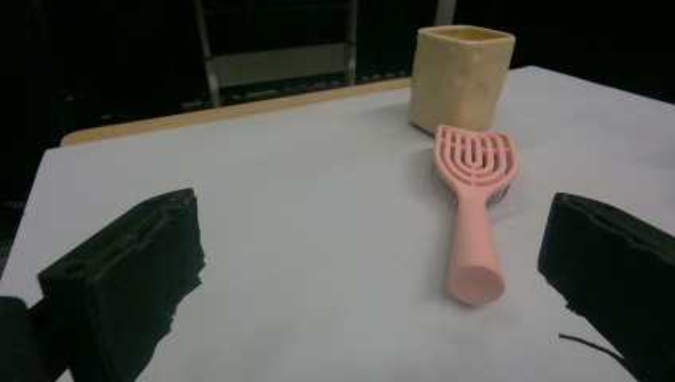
### Which is the closer of the two, the spot at (124,182) or the brush at (475,207)?
The brush at (475,207).

### What's the distance to the spot at (214,333) from the camera position?
20 centimetres.

### Camera distance of the spot at (476,320)?
21 centimetres.

